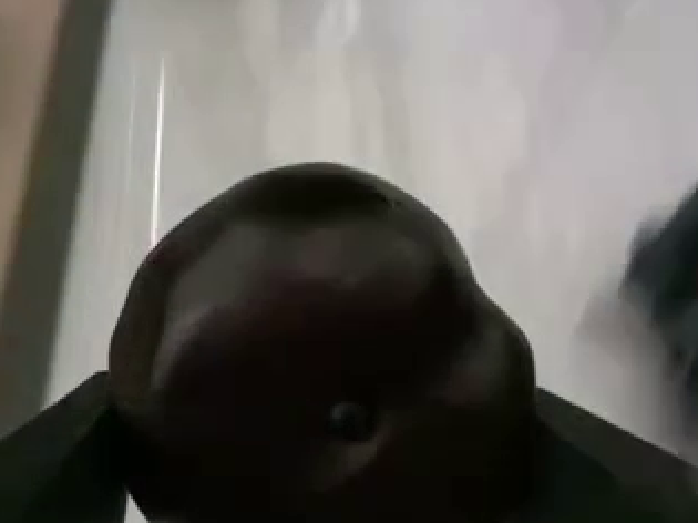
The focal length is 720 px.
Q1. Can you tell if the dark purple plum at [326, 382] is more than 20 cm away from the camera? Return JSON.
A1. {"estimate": false}

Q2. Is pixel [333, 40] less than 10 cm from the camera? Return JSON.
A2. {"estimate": false}

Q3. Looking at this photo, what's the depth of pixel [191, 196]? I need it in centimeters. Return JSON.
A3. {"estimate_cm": 30.8}

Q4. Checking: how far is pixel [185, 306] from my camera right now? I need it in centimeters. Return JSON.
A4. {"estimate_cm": 8.8}

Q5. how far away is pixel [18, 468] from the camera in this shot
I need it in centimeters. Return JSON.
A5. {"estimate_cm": 6.9}

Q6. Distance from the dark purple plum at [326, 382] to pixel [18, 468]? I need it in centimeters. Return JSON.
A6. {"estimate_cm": 3.7}

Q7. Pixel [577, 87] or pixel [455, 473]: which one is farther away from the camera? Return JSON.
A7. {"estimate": "pixel [577, 87]"}

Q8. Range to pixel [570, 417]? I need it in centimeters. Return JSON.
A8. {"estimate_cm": 9.2}

